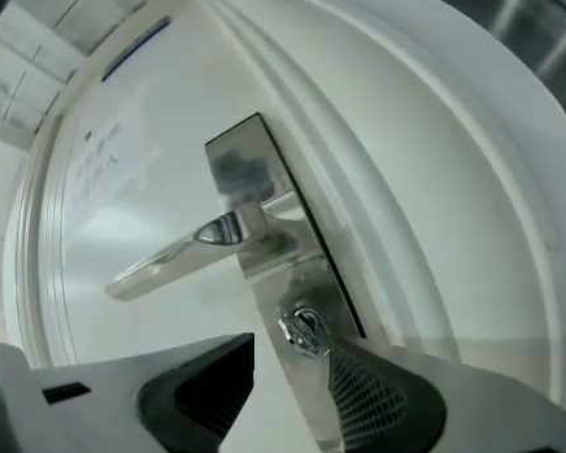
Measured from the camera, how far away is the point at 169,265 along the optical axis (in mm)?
104

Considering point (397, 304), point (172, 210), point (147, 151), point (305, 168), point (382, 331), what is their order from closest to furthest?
point (397, 304) → point (382, 331) → point (305, 168) → point (172, 210) → point (147, 151)

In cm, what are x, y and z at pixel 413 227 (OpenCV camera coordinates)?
(7.5, 0.0, 9.9)

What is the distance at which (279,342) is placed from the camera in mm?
135

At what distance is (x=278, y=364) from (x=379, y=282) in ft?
0.35

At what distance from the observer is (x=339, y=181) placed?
123mm

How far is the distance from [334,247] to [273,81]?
157 mm

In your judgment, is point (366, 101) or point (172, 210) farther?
point (172, 210)

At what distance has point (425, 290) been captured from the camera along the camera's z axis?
93 mm

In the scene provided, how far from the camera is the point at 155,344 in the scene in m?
0.18

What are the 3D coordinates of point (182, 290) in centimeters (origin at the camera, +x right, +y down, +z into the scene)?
(-10.1, 6.3, 17.8)

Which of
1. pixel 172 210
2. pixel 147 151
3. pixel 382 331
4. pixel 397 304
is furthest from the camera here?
pixel 147 151

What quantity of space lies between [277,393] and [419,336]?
12.4 cm

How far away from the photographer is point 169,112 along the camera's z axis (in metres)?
0.24

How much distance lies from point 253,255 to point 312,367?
0.318 ft

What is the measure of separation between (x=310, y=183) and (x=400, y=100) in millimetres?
90

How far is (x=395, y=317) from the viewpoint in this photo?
0.10 metres

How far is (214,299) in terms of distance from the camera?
166mm

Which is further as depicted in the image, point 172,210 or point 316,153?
point 172,210

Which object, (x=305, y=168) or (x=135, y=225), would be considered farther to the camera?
(x=135, y=225)

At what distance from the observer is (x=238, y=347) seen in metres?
0.09

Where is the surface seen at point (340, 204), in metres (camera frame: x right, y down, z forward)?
(0.037, -0.014, 0.121)

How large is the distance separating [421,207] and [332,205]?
0.06 metres
